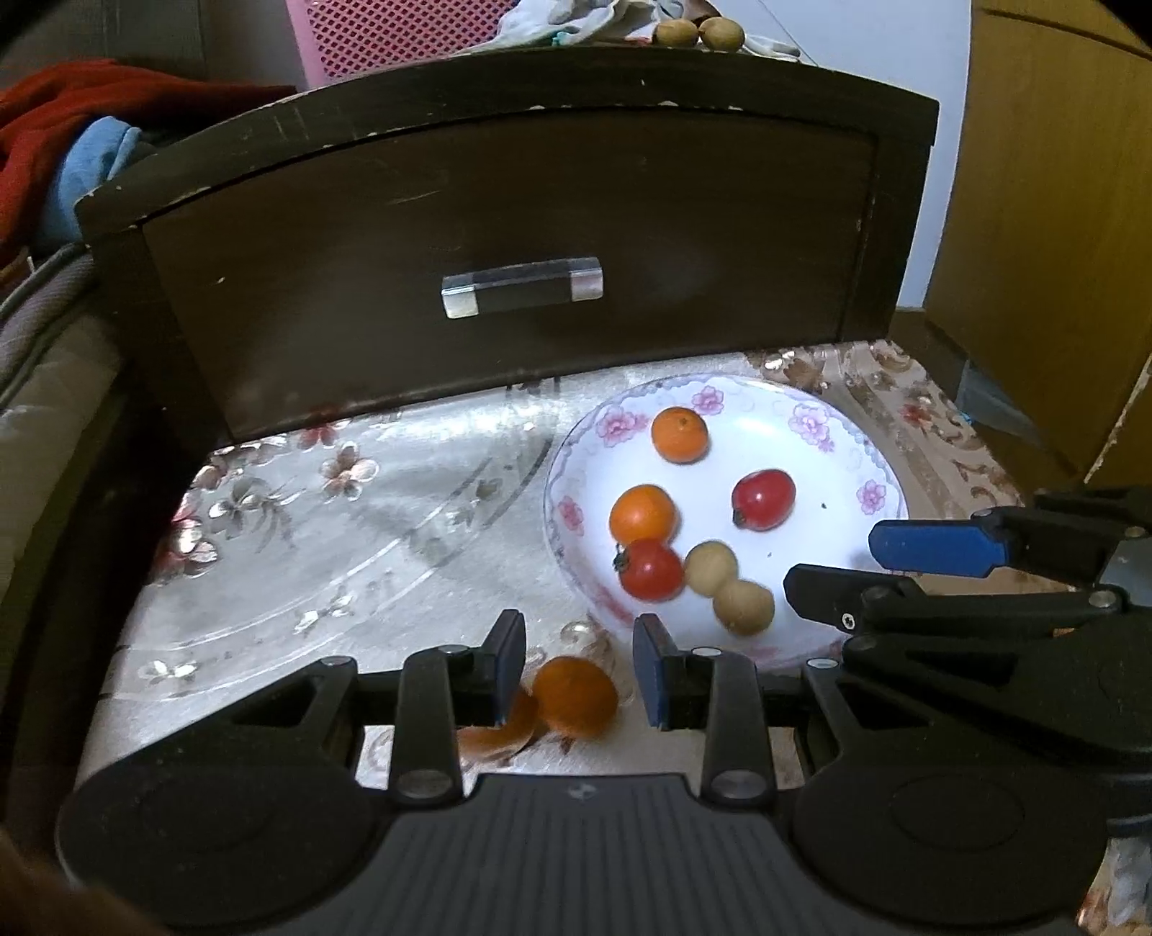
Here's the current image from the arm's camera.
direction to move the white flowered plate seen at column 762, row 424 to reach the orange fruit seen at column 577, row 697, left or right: left
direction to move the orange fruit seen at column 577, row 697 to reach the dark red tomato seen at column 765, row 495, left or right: right
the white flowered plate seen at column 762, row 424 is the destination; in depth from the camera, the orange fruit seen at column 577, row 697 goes farther
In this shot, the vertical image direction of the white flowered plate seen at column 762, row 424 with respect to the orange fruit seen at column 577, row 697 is up.
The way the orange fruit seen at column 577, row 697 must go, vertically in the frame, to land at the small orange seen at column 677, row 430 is up.
